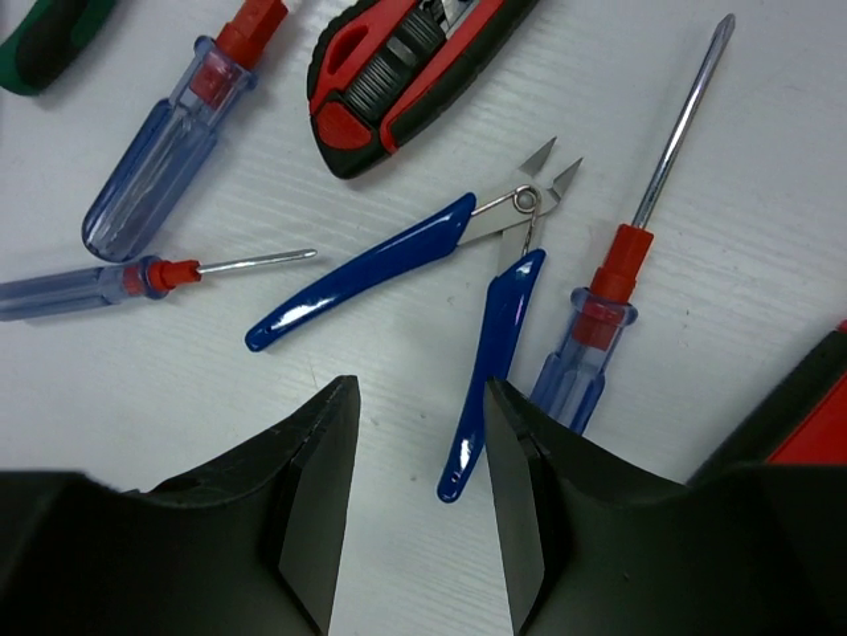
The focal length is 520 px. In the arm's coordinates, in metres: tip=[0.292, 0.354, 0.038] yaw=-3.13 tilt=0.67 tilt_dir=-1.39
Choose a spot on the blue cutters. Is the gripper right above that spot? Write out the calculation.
Blue cutters: at (371, 270)
Where the gripper would land: (432, 358)
Offset right in the image ≈ -0.019 m
Offset up in the image ≈ 0.031 m
Image right, in the arm's axes = (cos(yaw), sin(yaw)) = (cos(-3.13), sin(-3.13)) = (-1.000, -0.012)
Image up, in the arm's axes = (-sin(yaw), cos(yaw)) = (0.012, -1.000)
Move = offset right × image right + offset up × image up = -0.019 × (-1.000, -0.012) + 0.031 × (0.012, -1.000) = (0.019, -0.031) m
New position = tip + move = (0.292, 0.354) + (0.019, -0.031) = (0.311, 0.323) m
Length of the move = √(0.019² + (-0.031)²) = 0.036 m
Lined up (within 0.02 m)? 0.036 ≥ 0.02, so no
